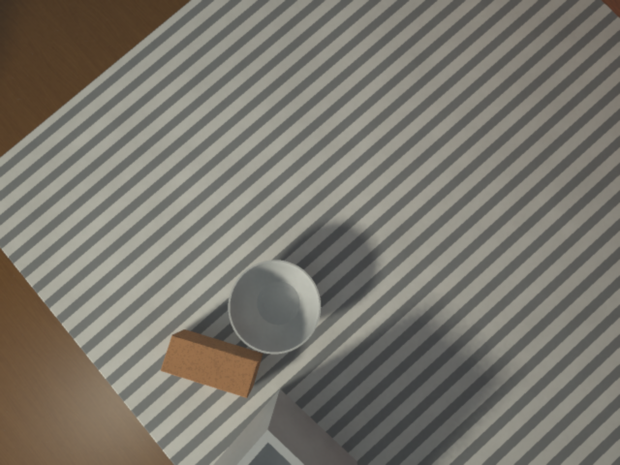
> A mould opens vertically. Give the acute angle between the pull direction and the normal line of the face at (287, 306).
0 deg
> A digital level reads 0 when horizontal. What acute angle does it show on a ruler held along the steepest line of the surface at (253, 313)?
45 deg
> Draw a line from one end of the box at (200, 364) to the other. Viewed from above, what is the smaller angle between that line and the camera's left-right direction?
16 deg
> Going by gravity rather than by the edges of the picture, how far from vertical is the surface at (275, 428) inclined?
0 deg
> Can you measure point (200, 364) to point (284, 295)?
11.3 centimetres
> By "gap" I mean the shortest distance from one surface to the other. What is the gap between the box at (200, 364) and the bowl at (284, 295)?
1.2 centimetres
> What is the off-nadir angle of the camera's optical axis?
5 deg
